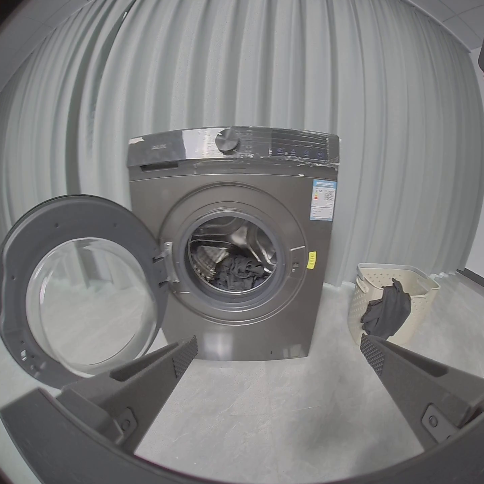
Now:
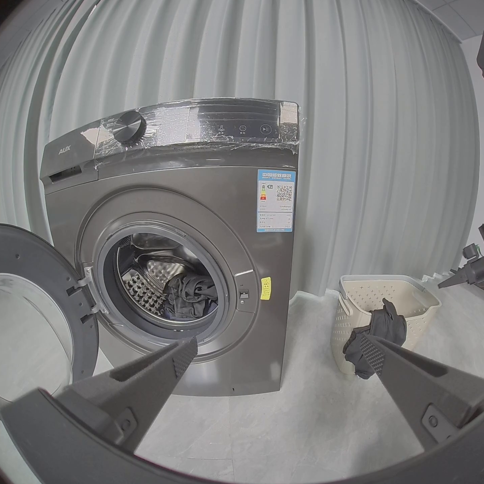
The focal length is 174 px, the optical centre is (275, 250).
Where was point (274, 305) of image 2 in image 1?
[315, 275]
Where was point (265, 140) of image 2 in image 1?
[320, 161]
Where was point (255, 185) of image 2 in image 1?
[311, 189]
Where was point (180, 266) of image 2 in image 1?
[227, 251]
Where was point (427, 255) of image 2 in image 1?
[434, 254]
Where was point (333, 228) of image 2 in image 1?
[351, 226]
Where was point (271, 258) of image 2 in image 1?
[317, 239]
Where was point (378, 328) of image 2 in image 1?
[388, 299]
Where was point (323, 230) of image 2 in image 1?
[342, 227]
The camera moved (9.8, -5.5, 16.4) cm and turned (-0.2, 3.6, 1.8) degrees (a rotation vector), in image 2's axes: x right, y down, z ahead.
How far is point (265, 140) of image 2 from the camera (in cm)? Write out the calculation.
Same point in image 1: (320, 161)
Lens distortion: too large to triangulate
Estimated depth ≈ 25.5 cm
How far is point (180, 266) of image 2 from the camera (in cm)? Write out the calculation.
Same point in image 1: (227, 251)
Lens distortion: too large to triangulate
Estimated depth ≈ 62.3 cm
